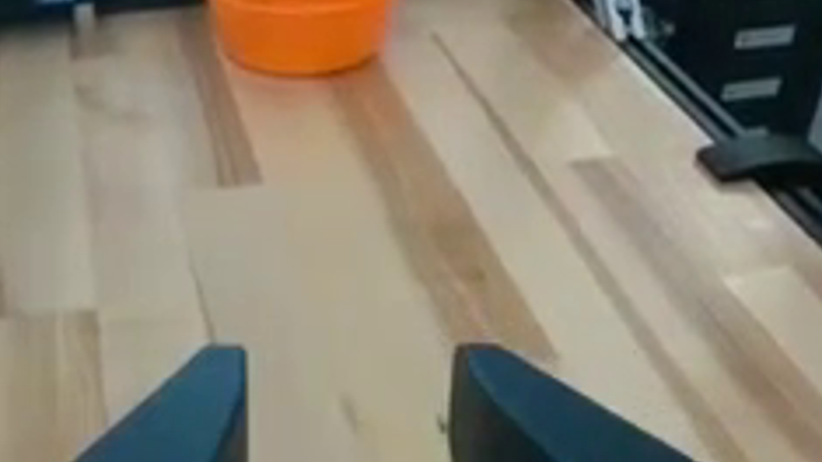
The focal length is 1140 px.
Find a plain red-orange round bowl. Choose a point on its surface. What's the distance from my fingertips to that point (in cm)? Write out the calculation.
Where the fingertips would meet: at (358, 405), depth: about 11.0 cm
Plain red-orange round bowl: at (302, 40), depth: about 63.6 cm
Forward = object depth - fingertip depth = 63.6 - 11.0 = 52.6 cm
Right of the fingertips: about 1.8 cm
Down from the fingertips: about -11.2 cm
Straight-line distance = sqrt(forward^2 + right^2 + down^2) = sqrt(52.6^2 + 1.8^2 + (-11.2)^2) = 53.8 cm
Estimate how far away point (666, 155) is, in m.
0.568
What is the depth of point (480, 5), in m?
0.726
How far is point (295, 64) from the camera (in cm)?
64.7
